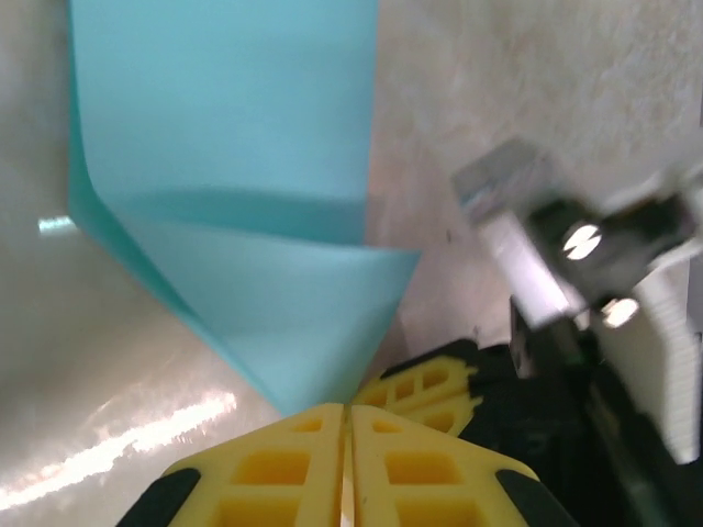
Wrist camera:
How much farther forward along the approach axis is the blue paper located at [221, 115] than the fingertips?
roughly 5.9 cm
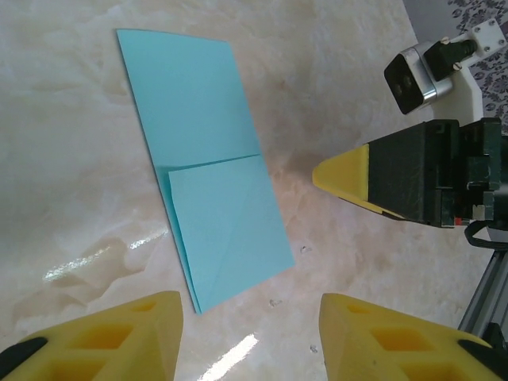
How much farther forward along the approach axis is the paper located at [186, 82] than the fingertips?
roughly 17.1 cm
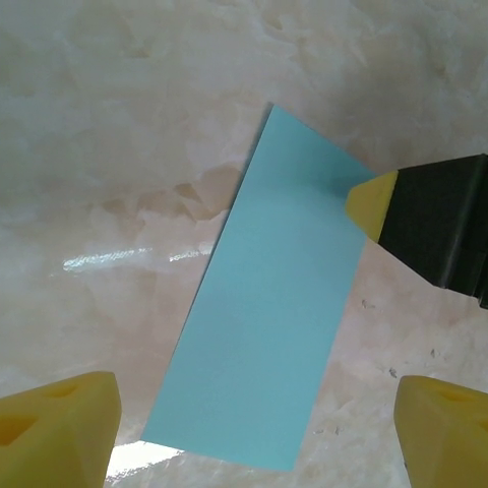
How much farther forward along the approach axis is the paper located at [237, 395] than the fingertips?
roughly 9.2 cm
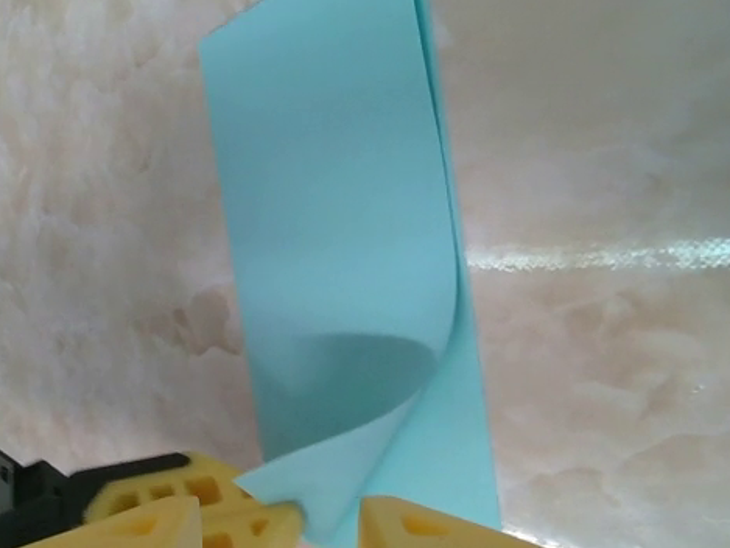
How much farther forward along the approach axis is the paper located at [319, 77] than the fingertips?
roughly 13.7 cm
